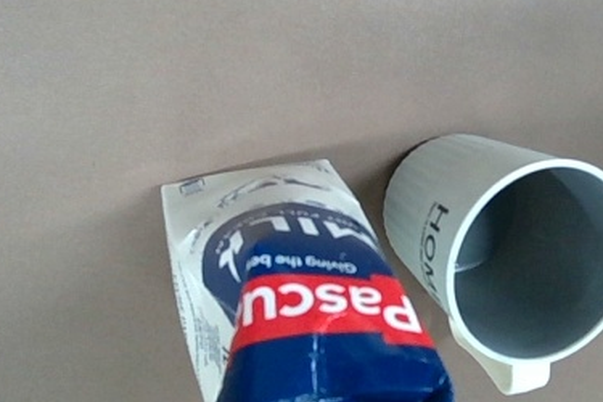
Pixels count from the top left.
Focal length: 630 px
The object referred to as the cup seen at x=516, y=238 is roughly 11cm long.
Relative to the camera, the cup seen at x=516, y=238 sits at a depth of 32cm.
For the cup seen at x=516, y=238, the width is 8cm.
